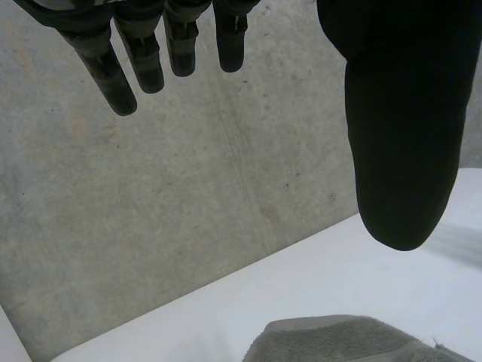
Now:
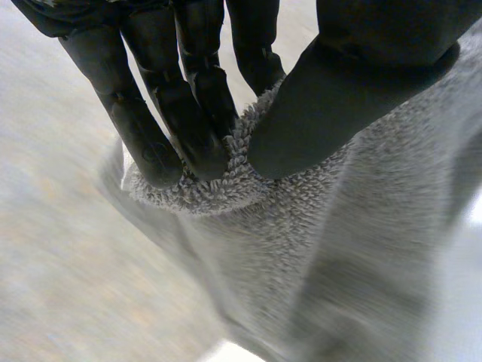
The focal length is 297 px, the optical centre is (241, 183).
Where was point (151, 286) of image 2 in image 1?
[145, 233]
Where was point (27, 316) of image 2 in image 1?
[39, 228]
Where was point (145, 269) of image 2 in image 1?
[144, 218]
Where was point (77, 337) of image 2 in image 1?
[75, 256]
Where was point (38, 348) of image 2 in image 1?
[42, 256]
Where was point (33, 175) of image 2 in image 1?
[70, 112]
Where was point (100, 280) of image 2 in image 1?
[105, 217]
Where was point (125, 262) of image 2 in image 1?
[129, 207]
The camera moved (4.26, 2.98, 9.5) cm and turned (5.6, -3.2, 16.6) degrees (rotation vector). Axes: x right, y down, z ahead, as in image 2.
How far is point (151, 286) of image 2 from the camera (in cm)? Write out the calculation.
Match in image 1: (145, 233)
Lens distortion: small
Without the rotation = (145, 233) rotated by (-5.6, 3.2, -16.6) degrees = (183, 286)
Parallax in x = 183 - 151 = 32 px
Pixels from centre = 183 - 241 = -58 px
Depth = (focal length * move right - pixels from centre * move ahead) / parallax = (297 * 4.26 - (-58) * 9.5) / 32 = (1265.22 - (-551)) / 32 = 1816.22 / 32 = 56.8 cm
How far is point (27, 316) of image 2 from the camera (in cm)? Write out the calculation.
Match in image 1: (39, 228)
Lens distortion: small
Without the rotation = (39, 228) rotated by (-5.6, 3.2, -16.6) degrees = (82, 309)
Parallax in x = 82 - 27 = 55 px
Pixels from centre = 82 - 241 = -159 px
Depth = (focal length * move right - pixels from centre * move ahead) / parallax = (297 * 4.26 - (-159) * 9.5) / 55 = (1265.22 - (-1510.5)) / 55 = 2775.72 / 55 = 50.5 cm
